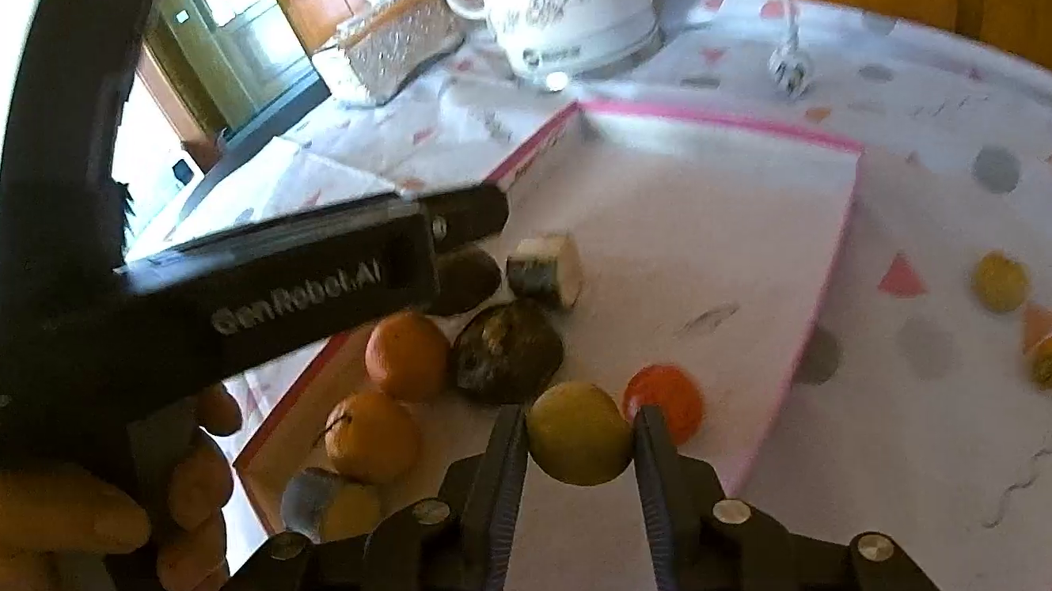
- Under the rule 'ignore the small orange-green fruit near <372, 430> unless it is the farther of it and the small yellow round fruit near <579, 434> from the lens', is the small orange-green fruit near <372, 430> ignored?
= no
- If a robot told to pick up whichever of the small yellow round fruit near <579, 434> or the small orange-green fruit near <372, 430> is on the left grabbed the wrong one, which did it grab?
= the small yellow round fruit
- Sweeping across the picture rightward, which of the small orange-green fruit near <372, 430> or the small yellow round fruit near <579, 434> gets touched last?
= the small yellow round fruit
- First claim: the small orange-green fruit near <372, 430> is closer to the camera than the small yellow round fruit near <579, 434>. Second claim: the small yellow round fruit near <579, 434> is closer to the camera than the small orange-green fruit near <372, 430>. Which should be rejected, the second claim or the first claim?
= the first claim
